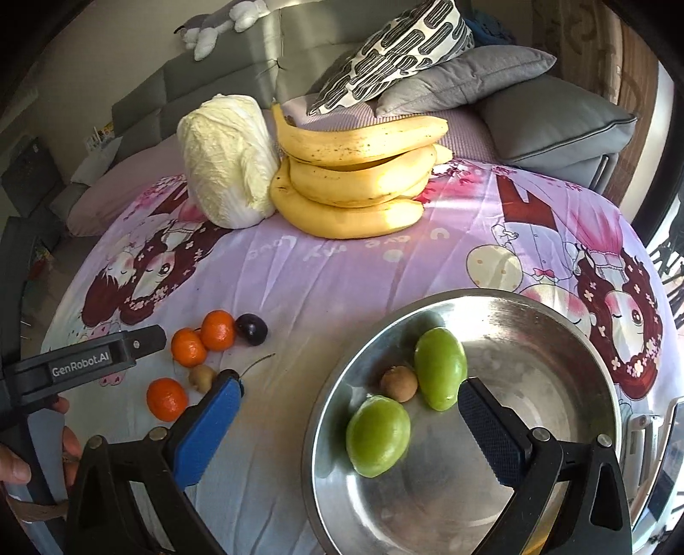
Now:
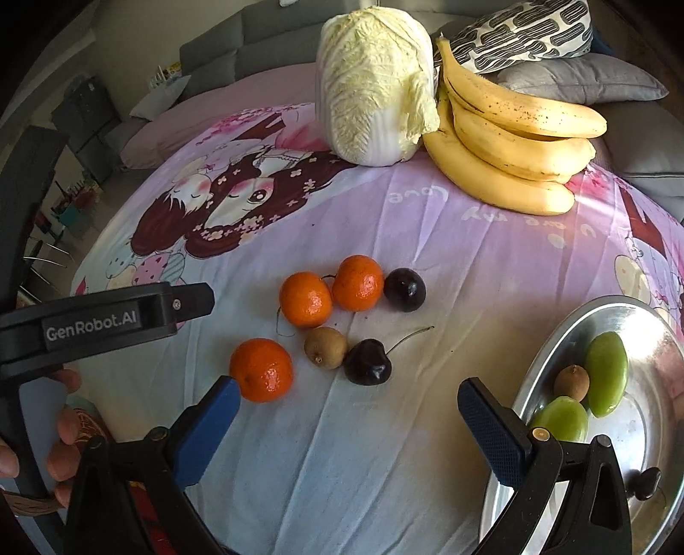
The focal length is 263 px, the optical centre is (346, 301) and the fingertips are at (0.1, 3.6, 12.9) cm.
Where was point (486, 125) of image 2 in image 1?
[314, 172]
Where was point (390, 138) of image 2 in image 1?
[242, 206]
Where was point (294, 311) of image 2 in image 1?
[180, 356]
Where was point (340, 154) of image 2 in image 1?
[216, 224]
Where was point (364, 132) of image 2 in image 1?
[223, 207]
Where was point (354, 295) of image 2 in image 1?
[212, 340]
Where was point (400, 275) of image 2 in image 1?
[241, 320]
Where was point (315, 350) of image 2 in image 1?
[193, 382]
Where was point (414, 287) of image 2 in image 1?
[252, 328]
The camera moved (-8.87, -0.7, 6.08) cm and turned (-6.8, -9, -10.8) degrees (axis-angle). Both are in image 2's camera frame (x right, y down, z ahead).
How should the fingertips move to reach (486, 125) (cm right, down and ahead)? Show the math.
In image 1: (314, 172)
Lens distortion: too large to triangulate
Depth ~ 16.4 cm
Right of the camera ~ 11.9 cm
Down from the camera ~ -15.0 cm
Offset = (right, down, depth) - fingertips = (11.9, -15.0, 16.4) - (0.1, 3.6, 12.9) = (11.8, -18.6, 3.5) cm
Between the fingers? no
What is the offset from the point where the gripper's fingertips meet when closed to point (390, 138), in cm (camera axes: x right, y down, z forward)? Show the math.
In image 1: (242, 206)
Lens distortion: too large to triangulate
Depth ~ 19.9 cm
Right of the camera ~ 3.9 cm
Down from the camera ~ -14.5 cm
Offset = (right, down, depth) - fingertips = (3.9, -14.5, 19.9) - (0.1, 3.6, 12.9) = (3.8, -18.1, 7.0) cm
Between the fingers? no
